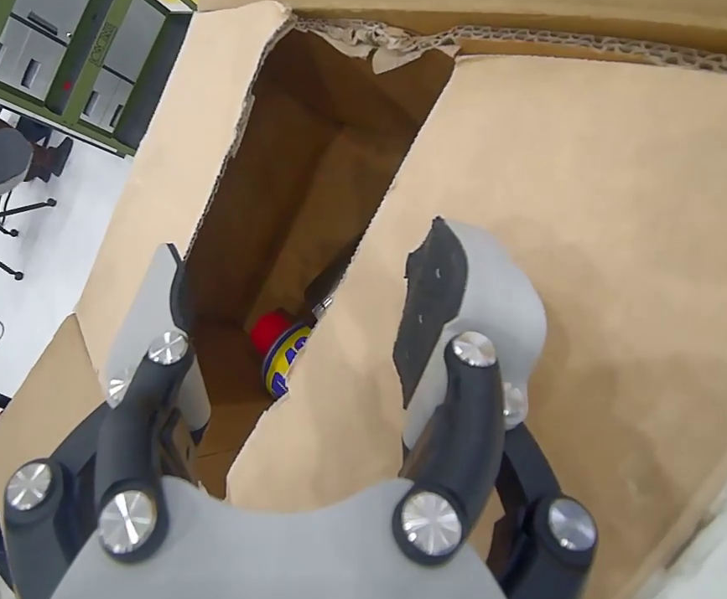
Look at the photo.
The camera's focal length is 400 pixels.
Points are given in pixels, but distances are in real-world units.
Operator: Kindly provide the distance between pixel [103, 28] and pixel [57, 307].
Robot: My estimate is 152.3 centimeters.
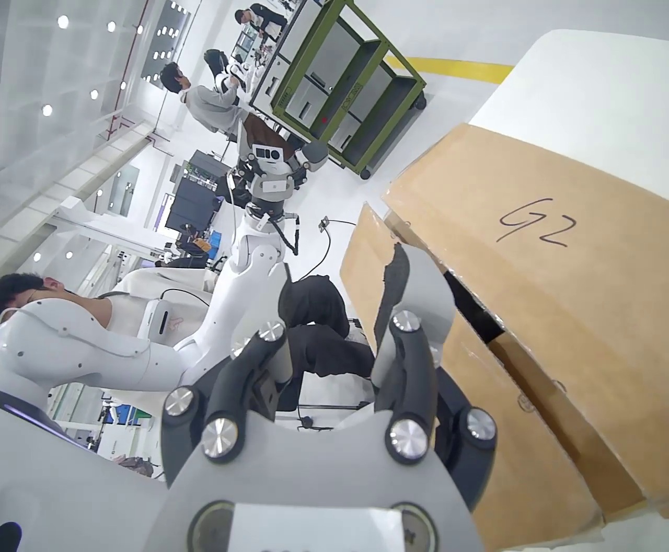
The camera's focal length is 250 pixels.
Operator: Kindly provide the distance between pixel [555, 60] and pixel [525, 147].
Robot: My estimate is 32.3 centimeters.
